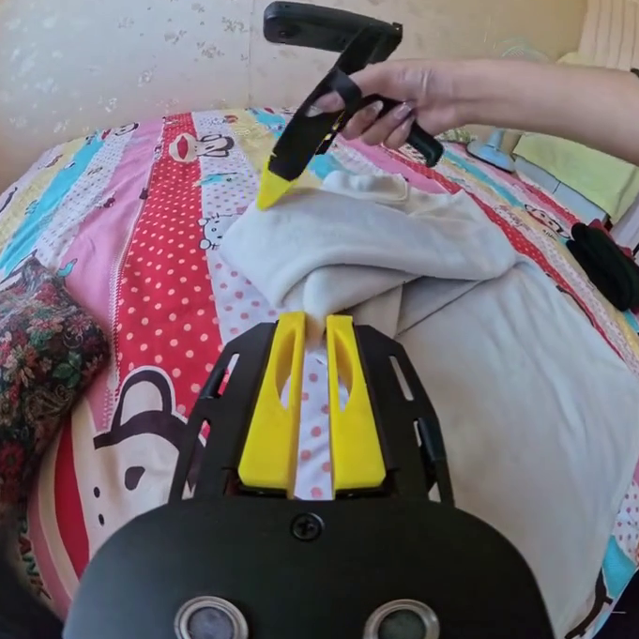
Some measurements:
Which would the camera see as farther away: the spot at pixel (x=158, y=432) or the spot at pixel (x=287, y=547)? Reply in plain English.

Looks like the spot at pixel (x=158, y=432).

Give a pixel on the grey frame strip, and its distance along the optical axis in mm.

The camera can't see the grey frame strip from here.

Can the camera see the white jacket right now? Return a boolean.

true

Give the pixel coordinates of a bright patchwork bedspread.

(x=165, y=275)

is the spot at pixel (x=157, y=371) nearer to camera compared to the spot at pixel (x=359, y=191)
Return a boolean.

true

